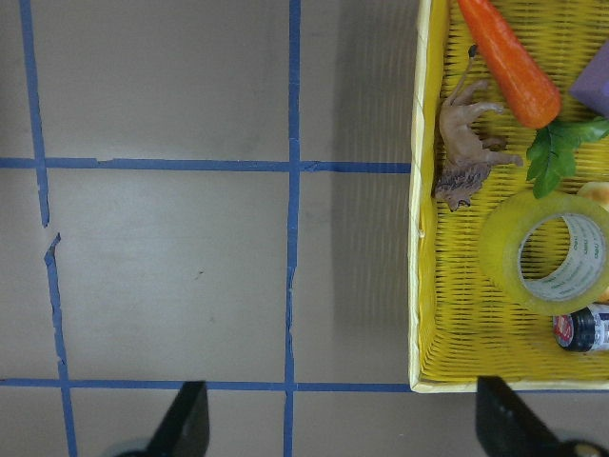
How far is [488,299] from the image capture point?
447 millimetres

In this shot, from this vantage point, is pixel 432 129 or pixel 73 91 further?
pixel 73 91

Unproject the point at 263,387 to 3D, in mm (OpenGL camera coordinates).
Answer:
(-46, -169, -478)

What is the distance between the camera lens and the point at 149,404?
484mm

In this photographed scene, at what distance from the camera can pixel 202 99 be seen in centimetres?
41.0

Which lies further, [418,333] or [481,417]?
[418,333]

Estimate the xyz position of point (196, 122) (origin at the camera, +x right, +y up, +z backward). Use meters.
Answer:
(-0.102, 0.101, -0.415)

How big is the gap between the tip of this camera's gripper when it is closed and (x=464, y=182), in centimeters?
27.9

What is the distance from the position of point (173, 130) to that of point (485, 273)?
12.93 inches

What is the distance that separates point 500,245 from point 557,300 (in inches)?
2.93

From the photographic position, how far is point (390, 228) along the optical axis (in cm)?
43.8

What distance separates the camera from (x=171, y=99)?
410mm

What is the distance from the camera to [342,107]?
1.349 ft

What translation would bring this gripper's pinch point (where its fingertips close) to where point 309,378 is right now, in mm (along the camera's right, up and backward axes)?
(-8, -102, -316)

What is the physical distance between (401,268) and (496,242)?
9.4cm

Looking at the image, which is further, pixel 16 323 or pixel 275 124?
pixel 16 323

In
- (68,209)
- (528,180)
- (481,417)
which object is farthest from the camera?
(68,209)

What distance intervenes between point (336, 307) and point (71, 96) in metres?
0.33

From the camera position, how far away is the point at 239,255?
1.459ft

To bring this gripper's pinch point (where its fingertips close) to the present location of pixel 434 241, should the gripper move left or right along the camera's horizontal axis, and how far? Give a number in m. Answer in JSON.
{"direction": "right", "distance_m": 0.111}

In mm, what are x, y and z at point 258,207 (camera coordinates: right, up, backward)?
(-46, 23, -433)

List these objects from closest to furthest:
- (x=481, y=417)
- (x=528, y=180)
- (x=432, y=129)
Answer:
(x=481, y=417), (x=432, y=129), (x=528, y=180)

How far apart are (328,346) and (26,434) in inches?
14.03

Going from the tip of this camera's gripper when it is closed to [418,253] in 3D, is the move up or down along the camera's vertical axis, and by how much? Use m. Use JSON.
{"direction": "up", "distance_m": 0.038}

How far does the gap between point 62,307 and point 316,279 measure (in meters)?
0.27

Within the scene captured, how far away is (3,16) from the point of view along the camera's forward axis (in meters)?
0.39

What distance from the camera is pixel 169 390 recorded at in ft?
1.57
